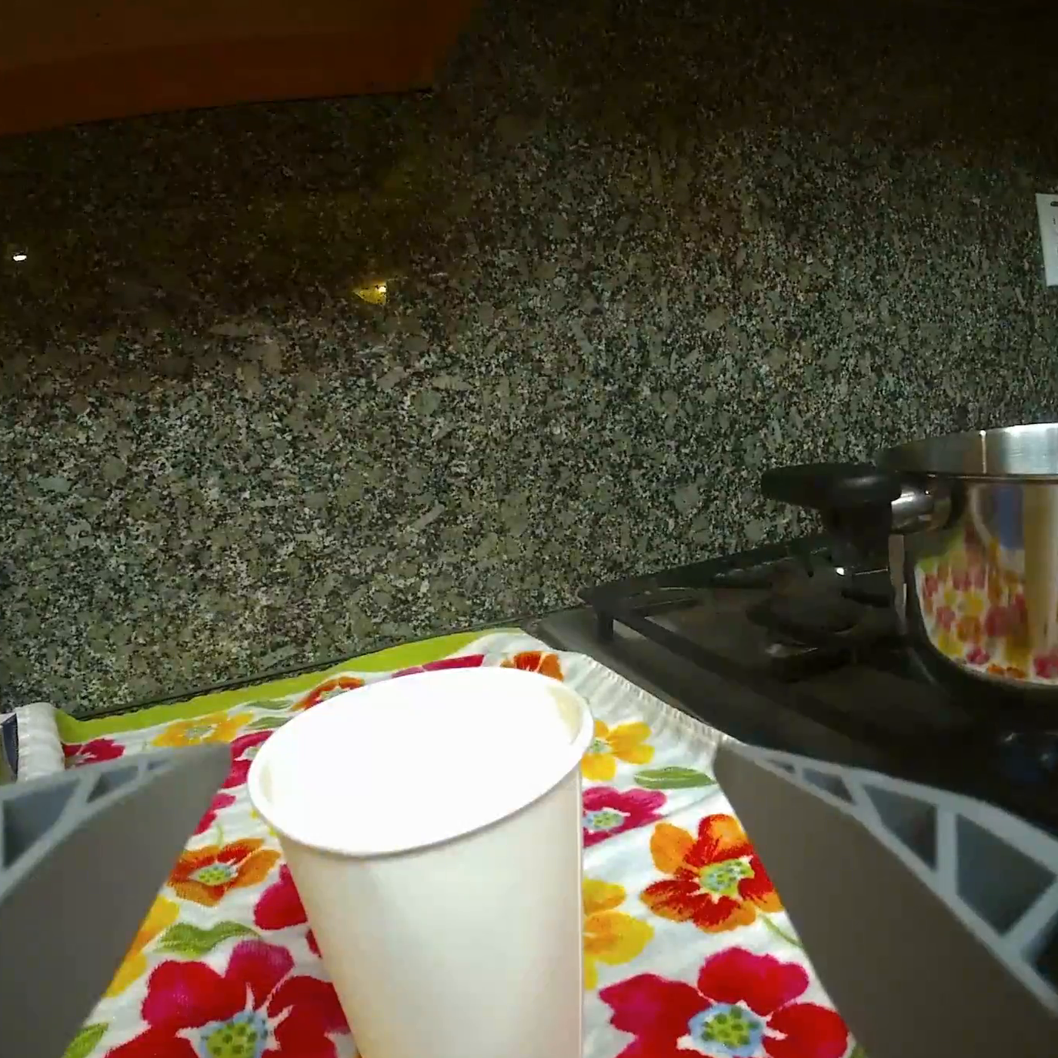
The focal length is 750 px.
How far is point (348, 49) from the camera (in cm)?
50.5
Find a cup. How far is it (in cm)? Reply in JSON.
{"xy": [432, 908], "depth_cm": 14.7}
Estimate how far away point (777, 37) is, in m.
0.658
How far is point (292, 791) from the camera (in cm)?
17.8
